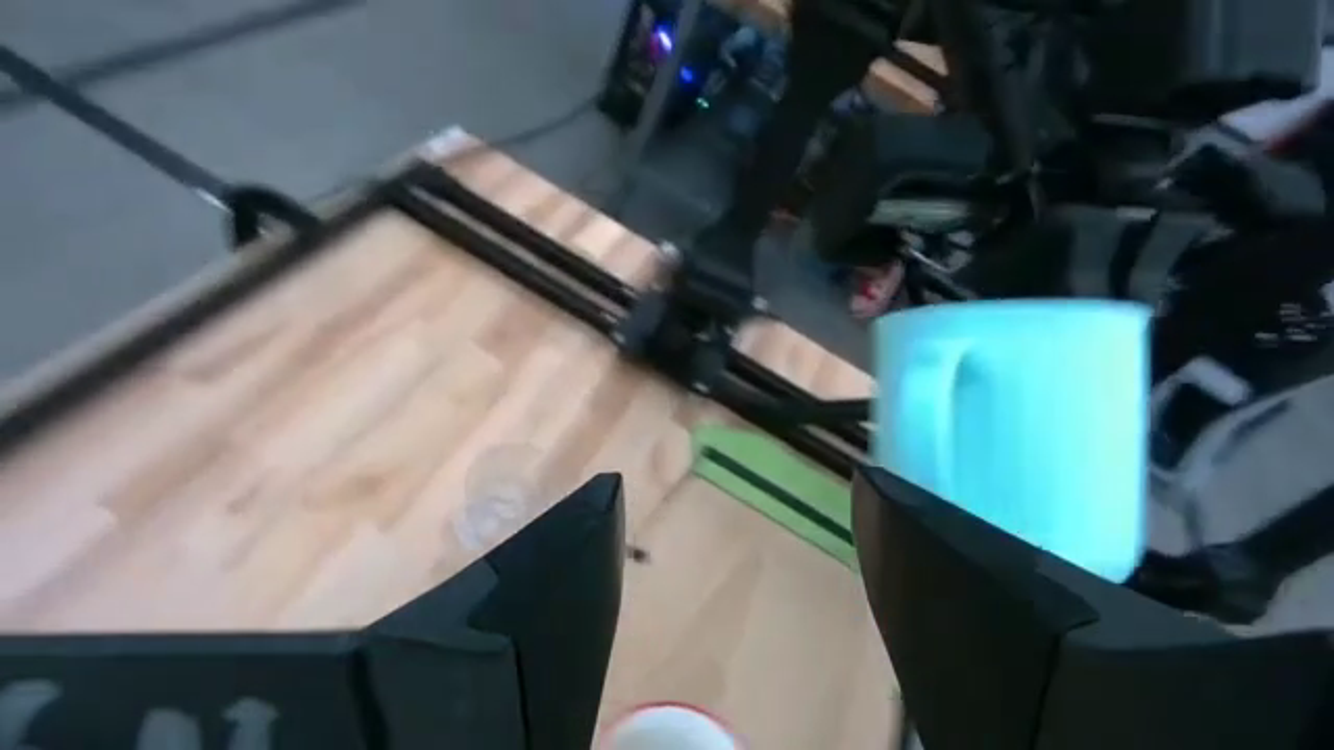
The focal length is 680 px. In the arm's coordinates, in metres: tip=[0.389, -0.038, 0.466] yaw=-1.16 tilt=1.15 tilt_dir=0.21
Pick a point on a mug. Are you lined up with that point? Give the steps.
Mug: pixel (1011, 376)
Spot straight below the gripper: below the image
Error right in the image ≈ 0.099 m
Error up in the image ≈ 0.072 m
Image right, in the arm's axes = (cos(yaw), sin(yaw)) = (cos(-1.16), sin(-1.16)) = (0.399, -0.917)
Image up, in the arm's axes = (-sin(yaw), cos(yaw)) = (0.917, 0.399)
Move = error right * image right + error up * image up = 0.099 * (0.399, -0.917) + 0.072 * (0.917, 0.399) = (0.106, -0.062) m
New position = tip + move = (0.389, -0.038) + (0.106, -0.062) = (0.495, -0.100) m
Distance to move = sqrt(0.106^2 + (-0.062)^2) = 0.123 m
Lined up (within 0.02 m)? 0.123 >= 0.02, so no
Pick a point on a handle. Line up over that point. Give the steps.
Handle: pixel (928, 378)
Spot straight below the gripper: below the image
Error right in the image ≈ 0.080 m
Error up in the image ≈ 0.076 m
Image right, in the arm's axes = (cos(yaw), sin(yaw)) = (cos(-1.16), sin(-1.16)) = (0.399, -0.917)
Image up, in the arm's axes = (-sin(yaw), cos(yaw)) = (0.917, 0.399)
Move = error right * image right + error up * image up = 0.080 * (0.399, -0.917) + 0.076 * (0.917, 0.399) = (0.102, -0.043) m
New position = tip + move = (0.389, -0.038) + (0.102, -0.043) = (0.491, -0.081) m
Distance to move = sqrt(0.102^2 + (-0.043)^2) = 0.111 m
Lined up to begin with (within 0.02 m)? 0.111 >= 0.02, so no
